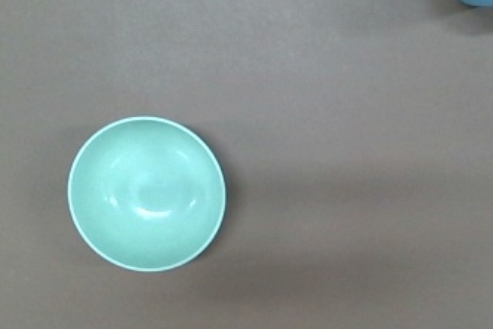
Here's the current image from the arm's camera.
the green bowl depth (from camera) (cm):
53.5
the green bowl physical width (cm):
13.4
